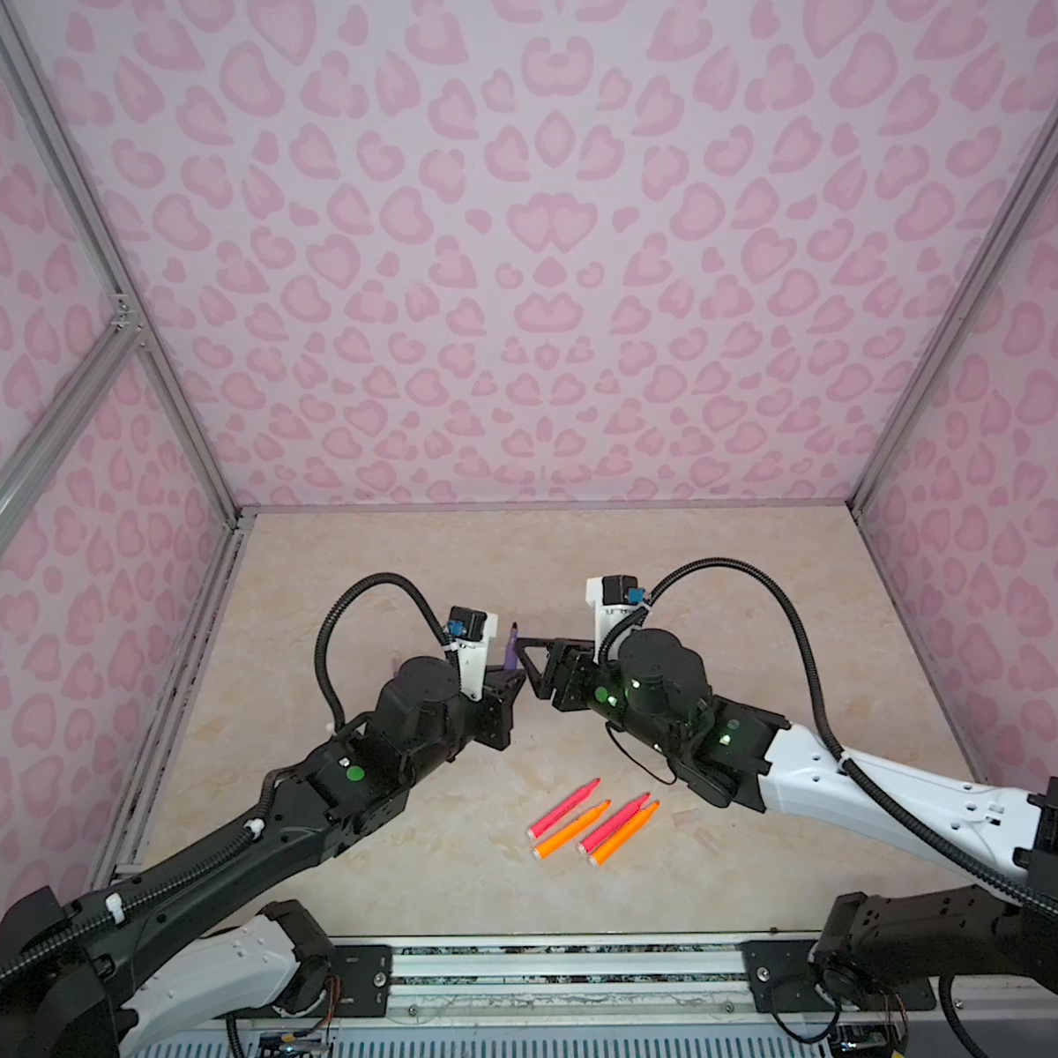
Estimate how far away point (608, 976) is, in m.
0.764
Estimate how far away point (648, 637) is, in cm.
58.9
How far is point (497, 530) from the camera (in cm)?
120.5
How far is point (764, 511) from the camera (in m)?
1.230
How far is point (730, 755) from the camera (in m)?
0.561
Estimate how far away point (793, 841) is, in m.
0.852
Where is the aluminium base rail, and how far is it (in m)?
(480, 999), 0.739 m
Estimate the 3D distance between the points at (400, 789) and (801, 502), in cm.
99.4
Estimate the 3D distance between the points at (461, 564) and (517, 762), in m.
0.376
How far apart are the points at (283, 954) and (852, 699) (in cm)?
82.2
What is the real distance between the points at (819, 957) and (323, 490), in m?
1.028
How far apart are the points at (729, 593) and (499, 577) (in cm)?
38.8
